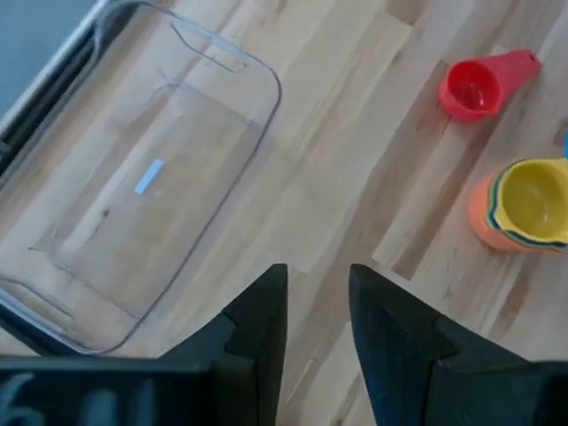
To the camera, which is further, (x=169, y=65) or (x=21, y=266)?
(x=169, y=65)

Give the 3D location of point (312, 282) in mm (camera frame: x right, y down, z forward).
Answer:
(29, 68, 376)

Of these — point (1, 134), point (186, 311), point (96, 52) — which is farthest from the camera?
point (96, 52)

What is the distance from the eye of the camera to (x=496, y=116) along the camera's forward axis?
1.331 ft

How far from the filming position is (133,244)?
38.5 cm

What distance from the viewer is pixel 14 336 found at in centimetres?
36.5

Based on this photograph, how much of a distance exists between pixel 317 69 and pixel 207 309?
27.9 centimetres

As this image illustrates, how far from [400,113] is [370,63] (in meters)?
0.066

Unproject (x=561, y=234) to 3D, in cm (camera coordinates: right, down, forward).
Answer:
(23.4, 1.9, 31.8)

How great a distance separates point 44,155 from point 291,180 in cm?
26.3

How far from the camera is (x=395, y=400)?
0.072 m

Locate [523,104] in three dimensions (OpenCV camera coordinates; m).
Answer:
(0.259, -0.117, 0.408)

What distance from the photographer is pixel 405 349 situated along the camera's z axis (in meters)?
0.068

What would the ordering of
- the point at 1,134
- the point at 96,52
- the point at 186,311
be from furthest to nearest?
the point at 96,52
the point at 1,134
the point at 186,311

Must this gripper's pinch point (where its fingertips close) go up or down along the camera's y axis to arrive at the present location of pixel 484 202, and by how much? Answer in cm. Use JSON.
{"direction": "up", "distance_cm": 2.9}

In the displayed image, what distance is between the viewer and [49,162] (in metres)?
0.403

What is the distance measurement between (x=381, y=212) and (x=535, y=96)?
21.6cm

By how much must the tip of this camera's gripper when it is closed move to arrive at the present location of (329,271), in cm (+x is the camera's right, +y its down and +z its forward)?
(3.4, 3.8, 26.8)

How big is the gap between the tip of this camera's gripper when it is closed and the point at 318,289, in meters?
0.271

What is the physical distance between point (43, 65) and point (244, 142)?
0.798 ft

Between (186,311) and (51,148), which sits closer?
(186,311)

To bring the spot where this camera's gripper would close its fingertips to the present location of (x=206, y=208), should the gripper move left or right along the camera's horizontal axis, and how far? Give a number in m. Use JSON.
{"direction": "left", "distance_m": 0.090}

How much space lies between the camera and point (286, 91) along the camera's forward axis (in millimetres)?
415

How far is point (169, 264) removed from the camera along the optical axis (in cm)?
38.1

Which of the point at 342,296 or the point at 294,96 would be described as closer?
the point at 342,296

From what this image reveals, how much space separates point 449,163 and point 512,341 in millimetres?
184

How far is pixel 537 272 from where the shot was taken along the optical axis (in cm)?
37.4
